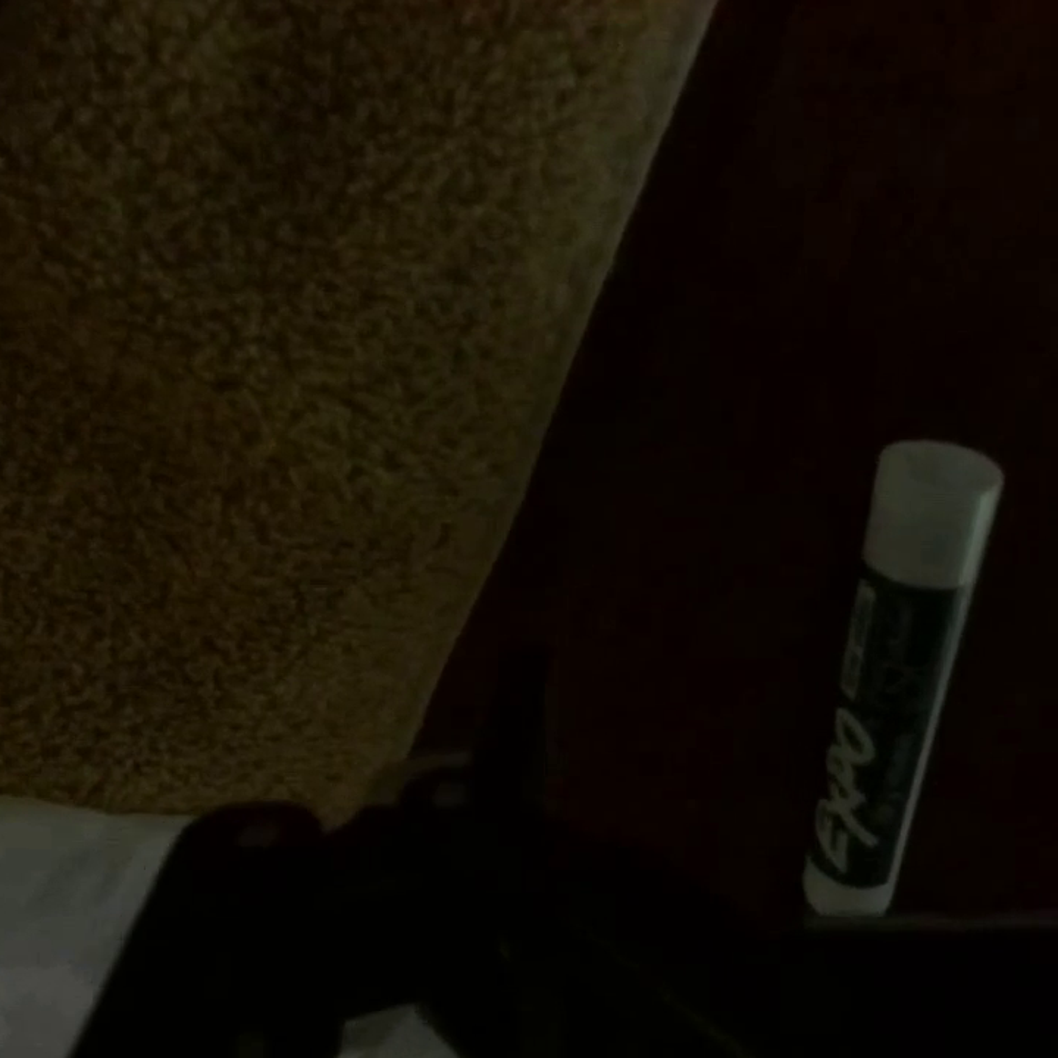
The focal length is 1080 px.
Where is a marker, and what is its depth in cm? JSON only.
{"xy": [936, 479], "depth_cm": 15.9}
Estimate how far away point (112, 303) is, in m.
0.136
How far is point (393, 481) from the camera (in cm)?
15.4
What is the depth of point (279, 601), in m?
0.161
